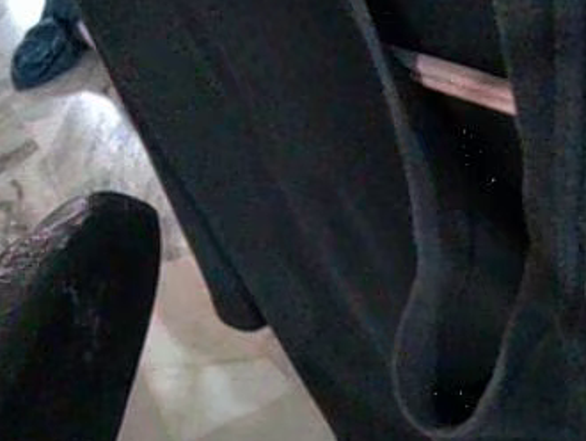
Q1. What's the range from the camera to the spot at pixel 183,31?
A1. 24.6cm

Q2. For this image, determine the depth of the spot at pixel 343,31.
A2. 19.2cm

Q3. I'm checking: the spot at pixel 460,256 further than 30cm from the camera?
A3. no

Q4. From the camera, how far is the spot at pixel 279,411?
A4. 96.6cm

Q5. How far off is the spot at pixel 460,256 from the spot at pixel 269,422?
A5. 80.4cm

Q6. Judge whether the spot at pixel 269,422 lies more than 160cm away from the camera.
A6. no

